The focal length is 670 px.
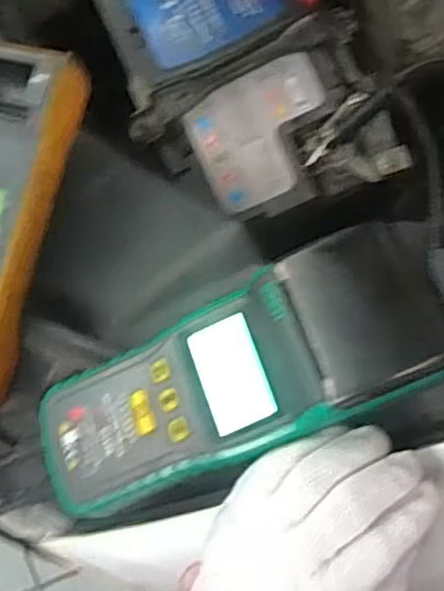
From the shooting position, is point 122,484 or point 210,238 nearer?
point 122,484

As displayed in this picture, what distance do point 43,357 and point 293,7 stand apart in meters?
0.345

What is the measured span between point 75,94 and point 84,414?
0.694 ft

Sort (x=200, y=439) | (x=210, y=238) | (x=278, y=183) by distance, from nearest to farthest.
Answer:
(x=200, y=439) → (x=210, y=238) → (x=278, y=183)

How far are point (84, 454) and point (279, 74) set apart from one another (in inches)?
13.65

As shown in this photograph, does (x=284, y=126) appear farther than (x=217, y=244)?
Yes

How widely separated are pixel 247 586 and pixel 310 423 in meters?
0.094

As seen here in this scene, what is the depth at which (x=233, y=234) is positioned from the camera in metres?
0.461

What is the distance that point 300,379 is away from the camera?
345 mm

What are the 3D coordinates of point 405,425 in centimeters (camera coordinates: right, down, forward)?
(10.8, 7.6, 38.7)

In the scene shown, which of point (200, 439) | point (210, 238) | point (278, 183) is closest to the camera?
point (200, 439)

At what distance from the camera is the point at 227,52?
56.2cm

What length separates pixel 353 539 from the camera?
325 mm

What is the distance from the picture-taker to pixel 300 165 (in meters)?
0.546

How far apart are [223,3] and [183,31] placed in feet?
0.135

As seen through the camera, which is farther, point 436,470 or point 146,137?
point 146,137

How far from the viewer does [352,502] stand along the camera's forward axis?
1.065ft

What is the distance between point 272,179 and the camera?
543 mm

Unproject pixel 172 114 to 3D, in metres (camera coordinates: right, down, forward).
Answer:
(-0.041, -0.151, 0.563)

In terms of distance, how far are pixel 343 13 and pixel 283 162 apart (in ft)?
0.424

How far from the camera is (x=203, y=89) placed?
561mm

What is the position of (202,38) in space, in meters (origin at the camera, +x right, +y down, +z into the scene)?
(-0.016, -0.215, 0.564)

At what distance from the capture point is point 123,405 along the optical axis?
1.261 ft
